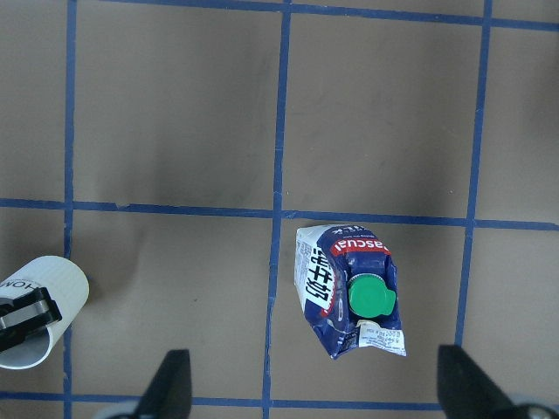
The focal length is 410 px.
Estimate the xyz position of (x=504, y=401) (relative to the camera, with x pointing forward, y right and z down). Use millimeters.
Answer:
(110, 61, 53)

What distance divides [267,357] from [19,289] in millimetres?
282

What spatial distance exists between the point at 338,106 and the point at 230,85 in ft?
0.42

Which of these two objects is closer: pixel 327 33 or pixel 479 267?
pixel 327 33

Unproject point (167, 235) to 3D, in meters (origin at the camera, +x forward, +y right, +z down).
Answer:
(0.483, -0.135, 0.031)

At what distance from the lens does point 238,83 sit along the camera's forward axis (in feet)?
1.54

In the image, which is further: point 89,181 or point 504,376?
point 504,376

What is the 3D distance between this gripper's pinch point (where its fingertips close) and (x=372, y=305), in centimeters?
15.3

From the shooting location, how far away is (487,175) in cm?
49.2

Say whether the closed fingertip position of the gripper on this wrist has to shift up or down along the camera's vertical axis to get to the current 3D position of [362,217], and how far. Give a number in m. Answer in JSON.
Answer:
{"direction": "up", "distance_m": 0.048}

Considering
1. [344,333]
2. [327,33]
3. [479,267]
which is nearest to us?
[344,333]

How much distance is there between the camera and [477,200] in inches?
19.45

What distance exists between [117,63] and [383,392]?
0.51 meters

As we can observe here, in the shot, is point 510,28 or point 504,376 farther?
point 504,376

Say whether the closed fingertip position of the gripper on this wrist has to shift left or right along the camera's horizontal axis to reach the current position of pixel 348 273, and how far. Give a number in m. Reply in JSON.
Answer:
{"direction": "right", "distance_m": 0.040}

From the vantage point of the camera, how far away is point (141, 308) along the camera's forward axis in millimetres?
490

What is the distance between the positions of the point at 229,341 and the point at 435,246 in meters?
0.28

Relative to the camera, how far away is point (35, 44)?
45.6 centimetres

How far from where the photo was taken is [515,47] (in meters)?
0.48

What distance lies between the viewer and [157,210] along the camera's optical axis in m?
0.48

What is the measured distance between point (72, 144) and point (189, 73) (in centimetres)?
15.9

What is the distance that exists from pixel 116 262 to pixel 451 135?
42.6 centimetres

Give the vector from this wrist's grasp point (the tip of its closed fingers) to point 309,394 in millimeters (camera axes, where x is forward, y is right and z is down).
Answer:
(349, 24, 174)

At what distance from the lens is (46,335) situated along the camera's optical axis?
0.39 meters

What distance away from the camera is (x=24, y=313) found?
0.34m

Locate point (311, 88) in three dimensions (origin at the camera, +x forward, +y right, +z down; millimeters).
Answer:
(473, 35, -141)

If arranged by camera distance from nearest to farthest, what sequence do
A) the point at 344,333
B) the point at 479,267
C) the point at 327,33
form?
the point at 344,333
the point at 327,33
the point at 479,267
